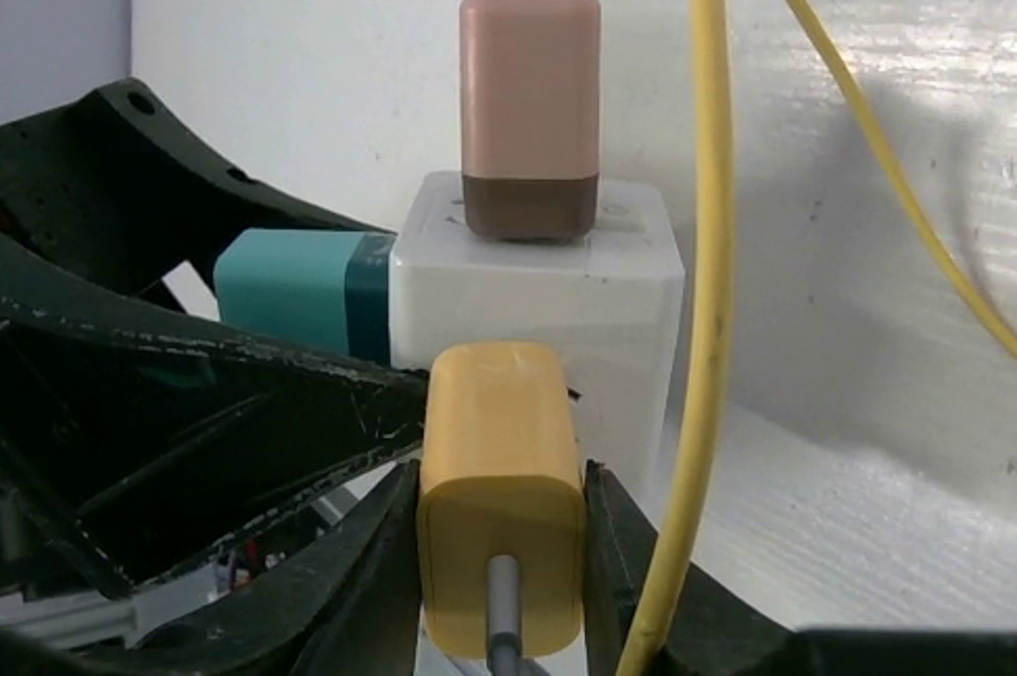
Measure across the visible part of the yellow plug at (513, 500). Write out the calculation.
Real span ≈ 2.5 cm
Opposite edges: (420, 500), (583, 500)
Apparent span = 583 - 420 = 163 px
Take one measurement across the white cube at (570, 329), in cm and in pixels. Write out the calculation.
Real span ≈ 5.7 cm
Opposite edges: (389, 300), (673, 347)
Apparent span = sqrt((673 - 389)^2 + (347 - 300)^2) = 288 px
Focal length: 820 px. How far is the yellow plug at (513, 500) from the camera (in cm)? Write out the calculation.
Distance from the camera = focal length * real span / apparent span = 820 * 2.5 / 163 = 12.6 cm
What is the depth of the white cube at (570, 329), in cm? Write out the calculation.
Distance from the camera = focal length * real span / apparent span = 820 * 5.7 / 288 = 16.2 cm
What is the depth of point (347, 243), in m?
0.191
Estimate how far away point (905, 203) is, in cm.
18.1
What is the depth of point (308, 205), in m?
0.231
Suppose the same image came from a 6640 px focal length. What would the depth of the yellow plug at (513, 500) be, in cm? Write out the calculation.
Distance from the camera = focal length * real span / apparent span = 6640 * 2.5 / 163 = 101.8 cm
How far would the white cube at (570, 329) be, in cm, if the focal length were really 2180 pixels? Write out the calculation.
Distance from the camera = focal length * real span / apparent span = 2180 * 5.7 / 288 = 43.1 cm
